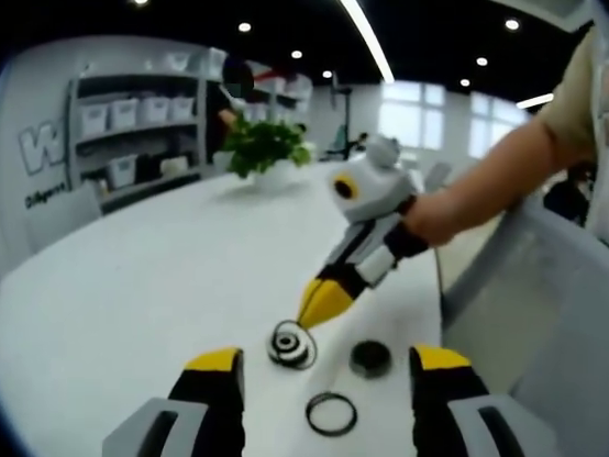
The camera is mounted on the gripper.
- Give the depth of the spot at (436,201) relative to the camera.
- Close to 22 centimeters.
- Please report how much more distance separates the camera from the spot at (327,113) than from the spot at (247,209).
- About 390 centimeters.
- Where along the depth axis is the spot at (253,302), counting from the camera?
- Looks like 31 centimeters.
